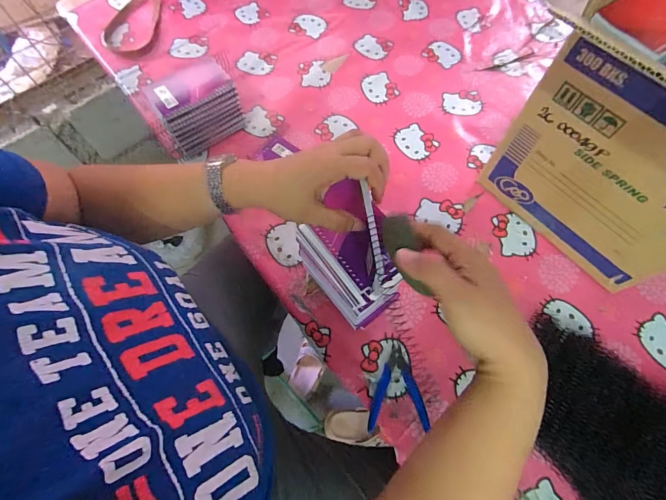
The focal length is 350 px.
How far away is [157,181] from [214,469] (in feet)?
0.88

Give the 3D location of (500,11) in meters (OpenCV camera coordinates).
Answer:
(0.394, -0.561, 0.822)

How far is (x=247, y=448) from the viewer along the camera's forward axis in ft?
0.82

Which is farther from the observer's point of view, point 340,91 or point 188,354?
point 340,91

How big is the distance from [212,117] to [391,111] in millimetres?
345

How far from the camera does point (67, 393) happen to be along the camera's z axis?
7.73 inches

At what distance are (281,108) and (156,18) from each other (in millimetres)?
405

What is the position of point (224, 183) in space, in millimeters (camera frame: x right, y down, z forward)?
(-106, -65, 340)

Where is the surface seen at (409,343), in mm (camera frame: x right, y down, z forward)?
(115, 139, 523)

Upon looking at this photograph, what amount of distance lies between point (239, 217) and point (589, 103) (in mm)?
514

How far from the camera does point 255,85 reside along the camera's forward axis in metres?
0.74

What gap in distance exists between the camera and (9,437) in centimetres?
16.6

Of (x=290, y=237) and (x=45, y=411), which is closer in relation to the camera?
(x=45, y=411)

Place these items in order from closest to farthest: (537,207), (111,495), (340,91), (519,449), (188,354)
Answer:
1. (111,495)
2. (519,449)
3. (188,354)
4. (537,207)
5. (340,91)

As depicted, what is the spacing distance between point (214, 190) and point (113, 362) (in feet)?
0.58

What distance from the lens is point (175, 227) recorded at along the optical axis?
14.91 inches

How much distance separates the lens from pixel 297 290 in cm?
55.3

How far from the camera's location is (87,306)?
0.23 m

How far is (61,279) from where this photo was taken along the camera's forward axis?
0.749 feet

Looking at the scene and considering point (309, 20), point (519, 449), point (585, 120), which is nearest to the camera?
point (519, 449)

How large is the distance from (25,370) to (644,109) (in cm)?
57.2

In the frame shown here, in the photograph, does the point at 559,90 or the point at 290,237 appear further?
the point at 290,237

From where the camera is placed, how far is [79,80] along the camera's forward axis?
985 mm
